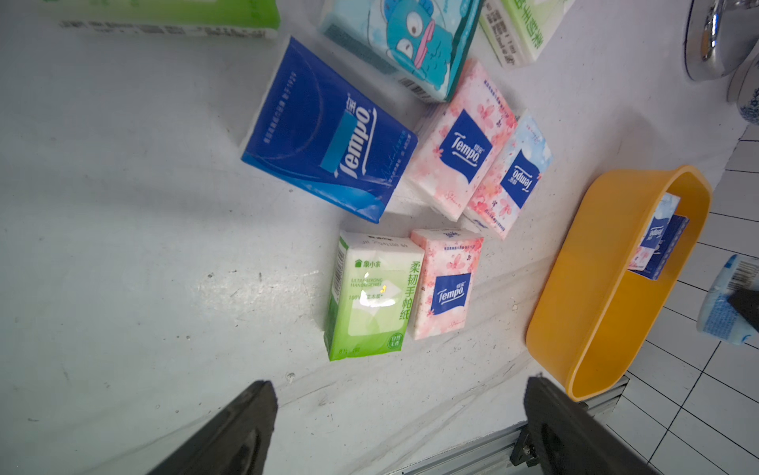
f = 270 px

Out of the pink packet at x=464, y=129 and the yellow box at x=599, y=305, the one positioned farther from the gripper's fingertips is the yellow box.
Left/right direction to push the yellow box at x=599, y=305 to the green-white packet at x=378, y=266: left.
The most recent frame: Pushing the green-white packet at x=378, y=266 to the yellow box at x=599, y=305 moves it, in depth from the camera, farther
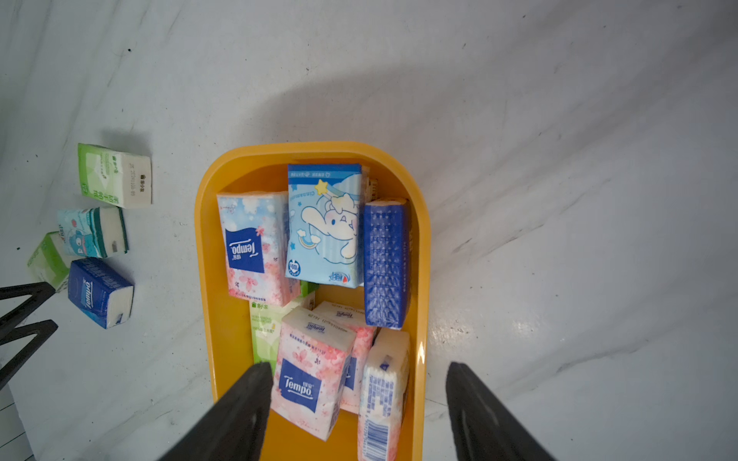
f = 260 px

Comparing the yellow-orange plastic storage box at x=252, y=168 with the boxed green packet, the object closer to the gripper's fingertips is the yellow-orange plastic storage box.
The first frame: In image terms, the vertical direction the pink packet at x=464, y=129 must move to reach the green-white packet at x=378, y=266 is down.
